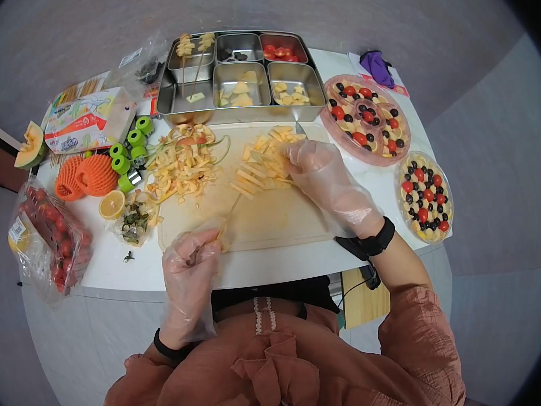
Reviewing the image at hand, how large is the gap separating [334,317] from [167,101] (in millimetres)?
610

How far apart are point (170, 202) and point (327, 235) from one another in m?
0.282

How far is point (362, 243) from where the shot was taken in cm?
30.6

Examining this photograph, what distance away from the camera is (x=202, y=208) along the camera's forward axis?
34.6cm

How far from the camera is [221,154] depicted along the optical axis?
369 mm

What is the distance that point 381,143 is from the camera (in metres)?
0.419

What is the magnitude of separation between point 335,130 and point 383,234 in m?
0.236

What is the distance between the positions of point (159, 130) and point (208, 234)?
27.2 centimetres

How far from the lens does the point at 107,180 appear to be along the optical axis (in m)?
0.292

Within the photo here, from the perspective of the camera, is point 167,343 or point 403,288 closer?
point 167,343

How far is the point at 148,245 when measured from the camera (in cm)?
32.0

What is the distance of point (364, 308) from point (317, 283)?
0.983 feet

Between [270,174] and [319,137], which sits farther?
[319,137]

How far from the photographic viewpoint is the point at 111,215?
27.9cm

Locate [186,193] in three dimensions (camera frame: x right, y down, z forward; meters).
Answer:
(-0.142, -0.017, 0.341)

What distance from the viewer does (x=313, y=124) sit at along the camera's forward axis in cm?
40.9

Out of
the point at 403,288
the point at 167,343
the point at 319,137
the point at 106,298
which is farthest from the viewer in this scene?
the point at 106,298

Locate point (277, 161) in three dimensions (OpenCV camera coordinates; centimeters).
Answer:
(1.3, -7.1, 36.4)

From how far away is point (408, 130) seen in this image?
44.2 cm

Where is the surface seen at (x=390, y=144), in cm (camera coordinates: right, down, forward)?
(28.8, -13.8, 43.0)

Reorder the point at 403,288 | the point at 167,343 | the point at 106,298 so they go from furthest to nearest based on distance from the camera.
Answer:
the point at 106,298 → the point at 403,288 → the point at 167,343

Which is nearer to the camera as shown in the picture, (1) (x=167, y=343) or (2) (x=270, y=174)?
(1) (x=167, y=343)

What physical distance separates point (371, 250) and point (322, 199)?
11.6cm
